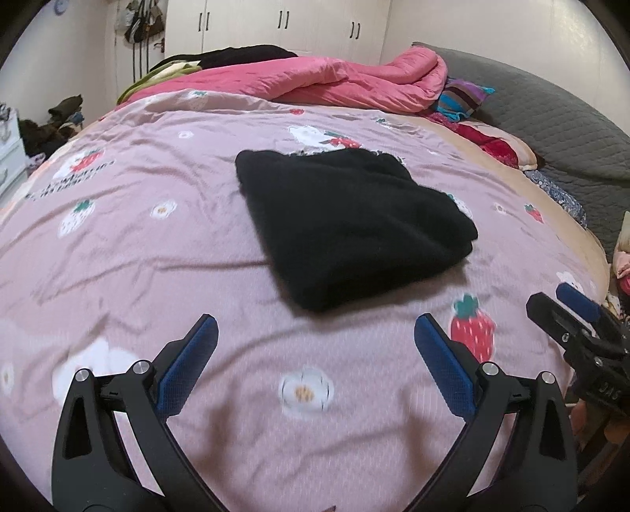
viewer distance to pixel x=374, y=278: 7 in
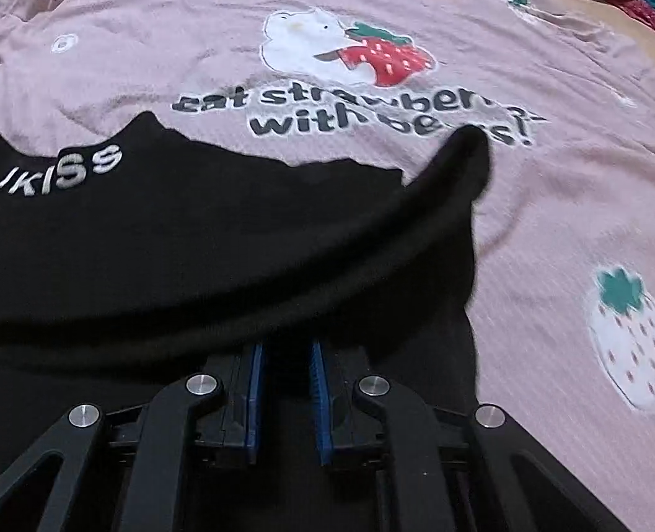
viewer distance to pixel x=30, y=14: 13 in
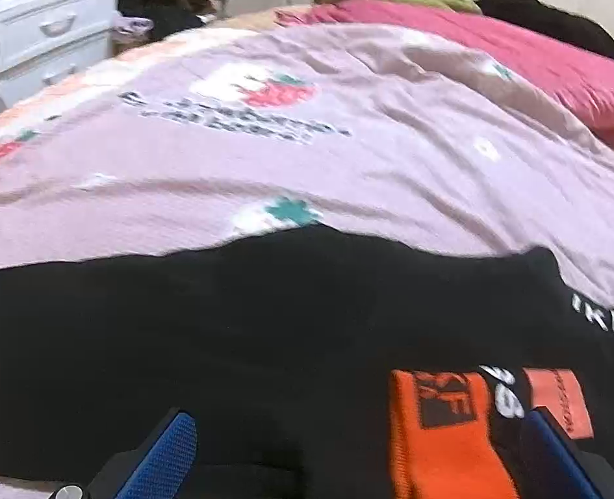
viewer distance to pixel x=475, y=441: 6 in
